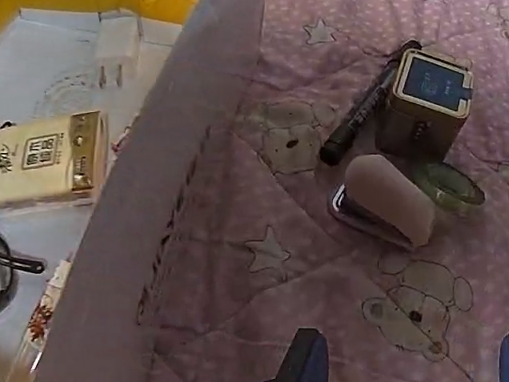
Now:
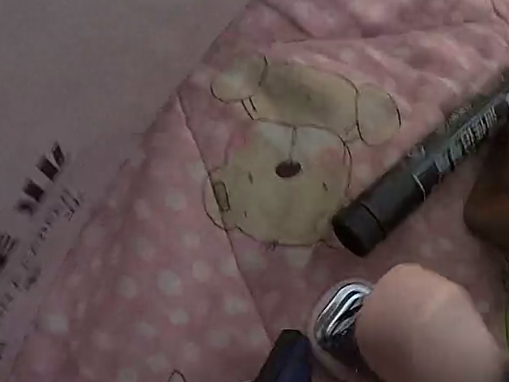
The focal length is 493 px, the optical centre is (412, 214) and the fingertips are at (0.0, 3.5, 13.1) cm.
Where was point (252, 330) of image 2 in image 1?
[298, 209]
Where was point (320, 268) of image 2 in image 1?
[320, 178]
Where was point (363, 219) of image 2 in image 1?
[332, 145]
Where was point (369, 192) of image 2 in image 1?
[330, 137]
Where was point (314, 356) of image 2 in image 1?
[330, 215]
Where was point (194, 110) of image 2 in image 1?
[241, 132]
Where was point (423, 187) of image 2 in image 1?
[354, 129]
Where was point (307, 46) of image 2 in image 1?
[282, 95]
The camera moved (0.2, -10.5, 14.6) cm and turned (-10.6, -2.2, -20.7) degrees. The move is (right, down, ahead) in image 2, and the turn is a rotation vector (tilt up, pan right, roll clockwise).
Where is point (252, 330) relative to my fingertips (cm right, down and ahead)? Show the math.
Same point in image 1: (298, 209)
Lens distortion: large, but it mostly cancels out here
Corrected for the turn = (298, 209) rotated by (10.6, 2.2, 20.7) degrees = (340, 81)
Parallax in y = 81 − 330 = -249 px
Pixels from centre = 81 − 214 = -133 px
Depth = (focal length × move down − pixels from centre × move ahead) ÷ parallax = (493 × (-10.5) − (-133) × 14.6) ÷ (-249) = (-5176.5 − (-1941.8)) ÷ (-249) = -3234.7 ÷ (-249) = 13.0 cm
Right of the camera ≈ -4.5 cm
Down from the camera ≈ 3.2 cm
From the fingertips = (right, down, depth) − fingertips = (-4.5, 3.2, 13.0) − (0.0, 3.5, 13.1) = (-4.5, -0.3, -0.1) cm
Would closing now pinch that exact spot? maybe
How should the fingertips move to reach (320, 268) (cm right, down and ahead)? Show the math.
Same point in image 1: (320, 178)
Lens distortion: small
Corrected for the turn = (320, 178) rotated by (10.6, 2.2, 20.7) degrees = (372, 58)
Parallax in y = 58 − 268 = -210 px
Pixels from centre = 58 − 214 = -156 px
Depth = (focal length × move down − pixels from centre × move ahead) ÷ parallax = (493 × (-10.5) − (-156) × 14.6) ÷ (-210) = (-5176.5 − (-2277.6)) ÷ (-210) = -2898.9 ÷ (-210) = 13.8 cm
Right of the camera = (x − centre x) × depth ÷ focal length = (320 − 412) × 13.8 ÷ 493 = -2.6 cm
Down from the camera = (y − centre y) × depth ÷ focal length = (268 − 214) × 13.8 ÷ 493 = 1.5 cm
From the fingertips = (right, down, depth) − fingertips = (-2.6, 1.5, 13.8) − (0.0, 3.5, 13.1) = (-2.6, -2.0, 0.7) cm
Would closing now pinch that exact spot? maybe
